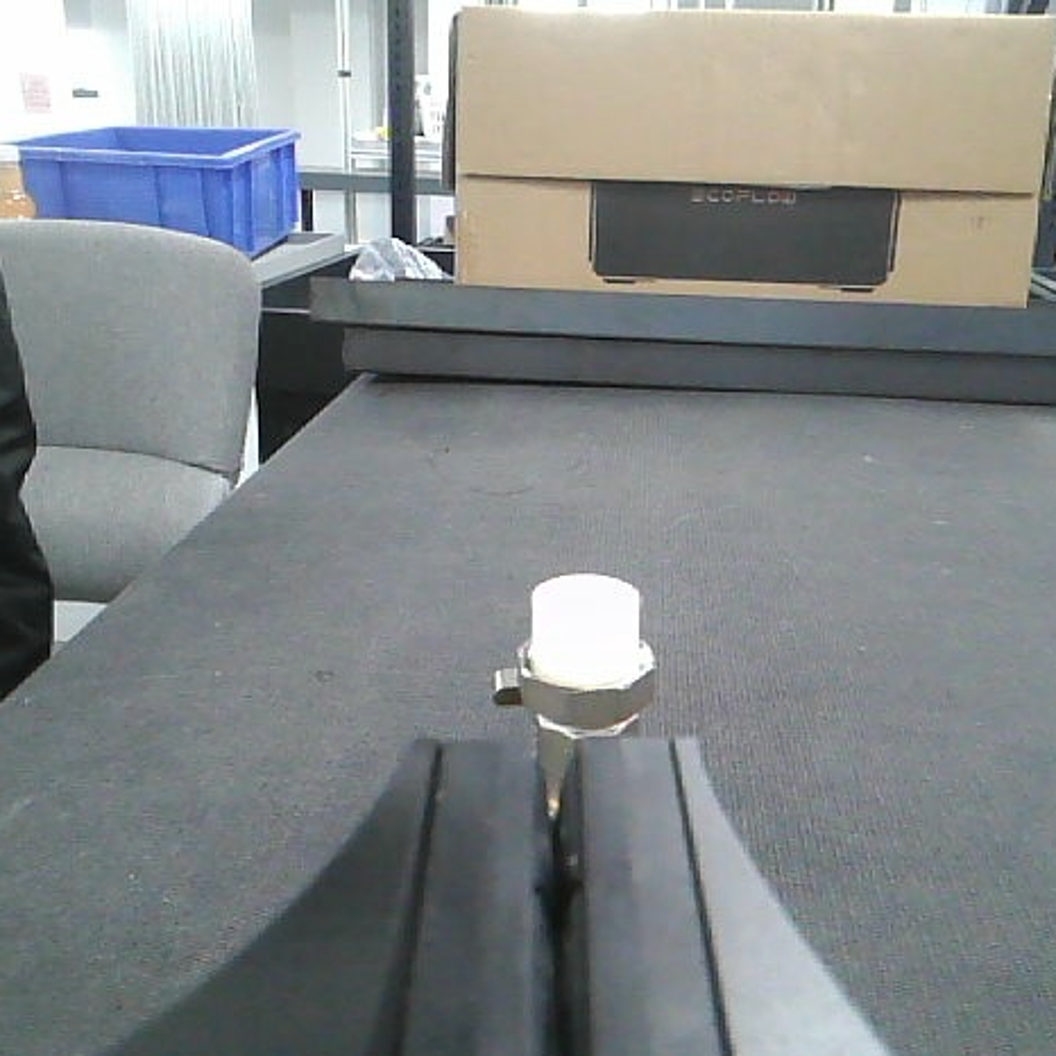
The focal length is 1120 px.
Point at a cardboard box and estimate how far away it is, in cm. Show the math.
Pixel: (753, 155)
Opposite edges: (450, 144), (1045, 162)
Apparent size = √((1045 − 450)² + (162 − 144)²) = 595 px
True size ≈ 52.2 cm
Distance from the camera = focal length × true size ÷ apparent size = 1120 × 52.2 ÷ 595 = 98.3 cm
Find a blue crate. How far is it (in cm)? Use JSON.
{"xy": [164, 177], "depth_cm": 180.4}
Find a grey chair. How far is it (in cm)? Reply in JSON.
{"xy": [118, 386], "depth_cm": 140.6}
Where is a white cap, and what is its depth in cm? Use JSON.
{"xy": [583, 658], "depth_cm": 35.0}
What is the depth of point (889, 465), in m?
0.74
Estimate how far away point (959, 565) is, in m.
0.58
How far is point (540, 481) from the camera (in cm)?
69.8
